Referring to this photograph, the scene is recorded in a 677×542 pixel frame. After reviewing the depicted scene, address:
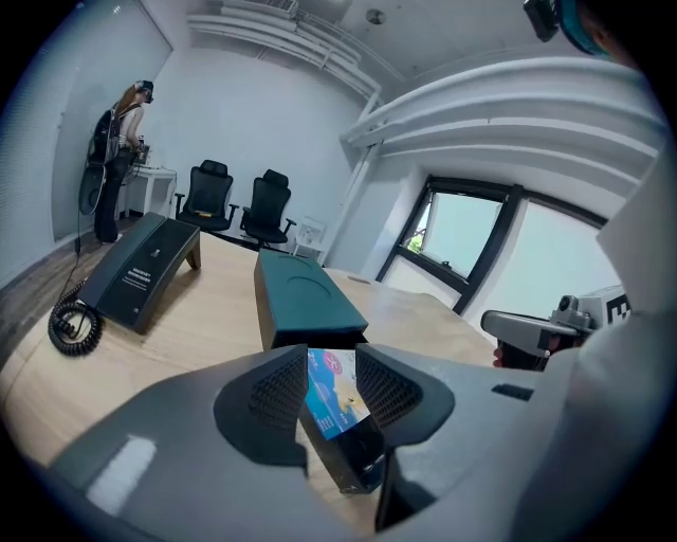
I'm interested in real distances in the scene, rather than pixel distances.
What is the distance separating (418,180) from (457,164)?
465 millimetres

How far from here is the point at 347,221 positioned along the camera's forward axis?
2.31 meters

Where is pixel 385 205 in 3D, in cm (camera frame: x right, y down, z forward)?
(52.4, -67.3, 163.7)

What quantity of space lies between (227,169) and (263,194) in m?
0.61

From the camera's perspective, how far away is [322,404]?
115 mm

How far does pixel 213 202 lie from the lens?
153.1 centimetres

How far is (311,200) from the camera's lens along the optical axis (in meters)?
2.27

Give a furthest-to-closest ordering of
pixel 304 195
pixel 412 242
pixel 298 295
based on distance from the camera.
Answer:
pixel 304 195
pixel 412 242
pixel 298 295

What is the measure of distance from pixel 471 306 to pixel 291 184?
2.46 m

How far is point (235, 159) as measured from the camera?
161.9 cm

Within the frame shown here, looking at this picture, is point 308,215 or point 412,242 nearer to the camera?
point 412,242

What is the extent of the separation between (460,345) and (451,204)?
4.983 feet

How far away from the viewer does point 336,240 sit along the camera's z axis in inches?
96.70

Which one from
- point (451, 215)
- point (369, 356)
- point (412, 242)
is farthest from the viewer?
point (412, 242)

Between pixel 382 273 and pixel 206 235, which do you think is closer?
pixel 206 235

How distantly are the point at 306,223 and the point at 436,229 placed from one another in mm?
1742

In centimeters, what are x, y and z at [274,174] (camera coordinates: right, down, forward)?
(-81.4, -121.5, 182.6)

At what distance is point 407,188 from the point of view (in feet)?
4.82

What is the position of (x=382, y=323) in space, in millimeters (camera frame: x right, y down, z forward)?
(124, 154, 418)

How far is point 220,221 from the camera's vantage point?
4.859 ft

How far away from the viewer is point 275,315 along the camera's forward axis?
0.19 meters

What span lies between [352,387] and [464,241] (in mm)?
1709

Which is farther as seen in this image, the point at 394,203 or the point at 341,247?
the point at 341,247
